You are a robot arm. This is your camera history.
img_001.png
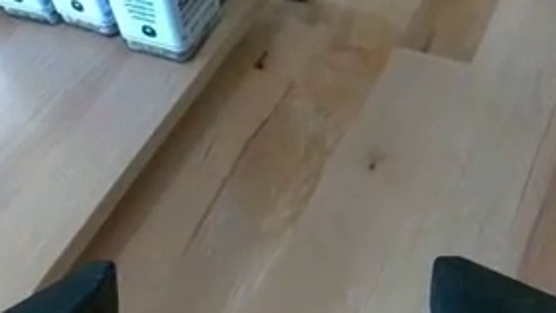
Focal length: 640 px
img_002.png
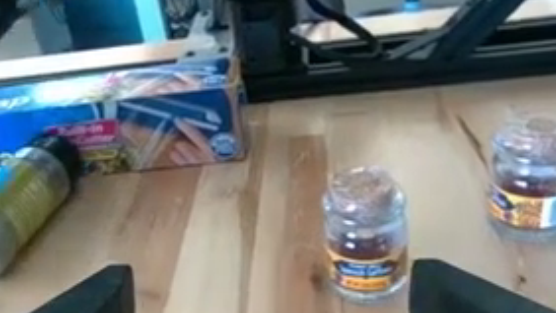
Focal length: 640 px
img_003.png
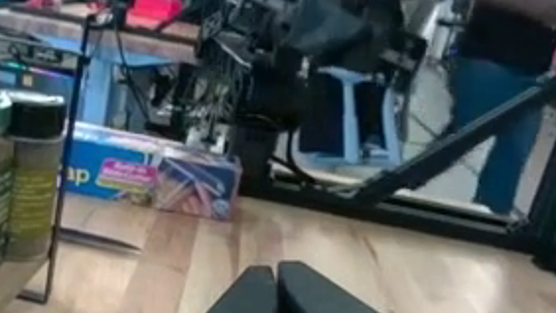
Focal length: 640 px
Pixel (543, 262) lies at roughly 777 mm from the camera.
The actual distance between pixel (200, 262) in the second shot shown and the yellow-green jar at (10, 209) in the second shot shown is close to 123 mm.
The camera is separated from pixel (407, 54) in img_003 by 628 mm.
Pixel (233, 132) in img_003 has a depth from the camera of 752 mm.
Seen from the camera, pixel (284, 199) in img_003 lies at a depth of 770 mm.
